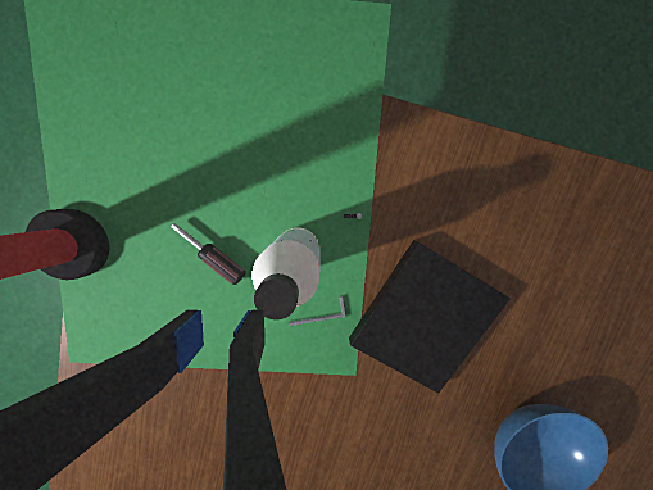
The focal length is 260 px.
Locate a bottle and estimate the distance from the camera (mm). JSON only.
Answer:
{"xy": [290, 264], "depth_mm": 206}

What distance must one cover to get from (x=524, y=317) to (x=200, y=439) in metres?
0.52

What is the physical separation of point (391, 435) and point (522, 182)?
0.41 m

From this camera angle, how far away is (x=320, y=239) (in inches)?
13.67

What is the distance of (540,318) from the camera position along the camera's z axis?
376mm

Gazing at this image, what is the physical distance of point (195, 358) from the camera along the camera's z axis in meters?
0.38

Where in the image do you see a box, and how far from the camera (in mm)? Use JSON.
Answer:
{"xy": [427, 317], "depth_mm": 347}

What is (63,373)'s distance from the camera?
37.6 cm

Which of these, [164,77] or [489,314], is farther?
[489,314]

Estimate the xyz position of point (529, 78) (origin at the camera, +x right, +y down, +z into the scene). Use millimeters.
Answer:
(716, -589, 924)

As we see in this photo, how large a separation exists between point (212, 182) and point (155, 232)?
0.10 metres

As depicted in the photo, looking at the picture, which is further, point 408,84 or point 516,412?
point 408,84

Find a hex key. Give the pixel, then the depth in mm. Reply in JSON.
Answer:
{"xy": [325, 317], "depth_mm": 362}

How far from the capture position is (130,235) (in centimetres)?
34.1

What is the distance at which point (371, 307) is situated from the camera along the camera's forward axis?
357mm

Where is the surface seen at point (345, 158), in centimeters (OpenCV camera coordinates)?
(2.4, -11.0, 32.9)

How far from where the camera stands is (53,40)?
0.978ft

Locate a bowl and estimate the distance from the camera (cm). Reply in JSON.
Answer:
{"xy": [549, 449], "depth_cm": 40.6}

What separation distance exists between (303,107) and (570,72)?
3.815 feet

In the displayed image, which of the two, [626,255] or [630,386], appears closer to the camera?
[626,255]

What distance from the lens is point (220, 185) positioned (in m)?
0.33

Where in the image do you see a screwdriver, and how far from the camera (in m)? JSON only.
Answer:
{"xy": [214, 258], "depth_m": 0.324}
